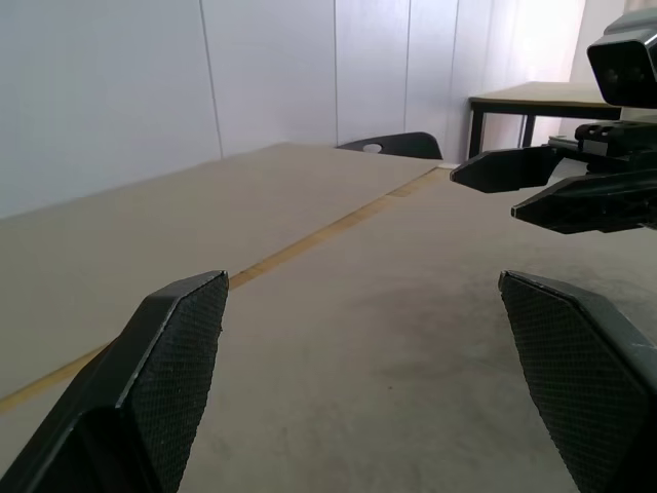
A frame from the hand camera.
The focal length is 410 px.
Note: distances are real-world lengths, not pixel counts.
- Let me check the distance from the spot at pixel (331,249) to the spot at pixel (127,353).
- 31.5 cm.
- How far does the camera sit from the spot at pixel (644,180)?
- 19.4 cm.
- The spot at pixel (627,225) — depth?
- 20.3 cm.
- Is the spot at pixel (484,165) further back in the scene than the spot at pixel (426,404)? (yes/no)
- Yes.
